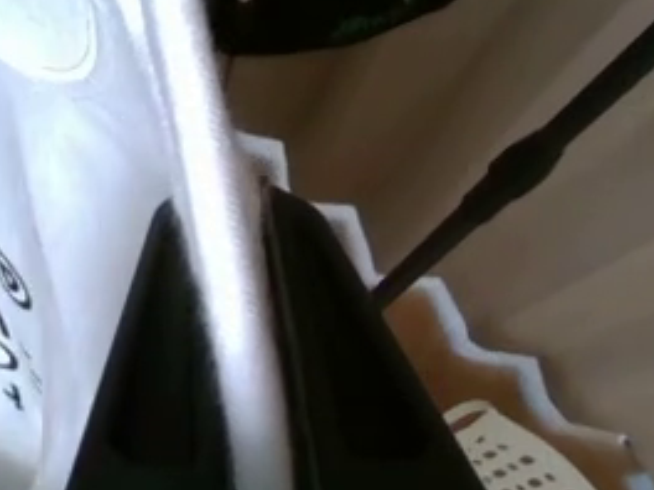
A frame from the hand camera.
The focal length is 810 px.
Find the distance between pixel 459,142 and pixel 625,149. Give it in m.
0.276 m
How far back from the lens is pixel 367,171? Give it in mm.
1505 mm
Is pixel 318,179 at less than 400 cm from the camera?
yes
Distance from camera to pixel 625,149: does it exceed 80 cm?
yes
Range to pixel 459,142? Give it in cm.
125.0 cm
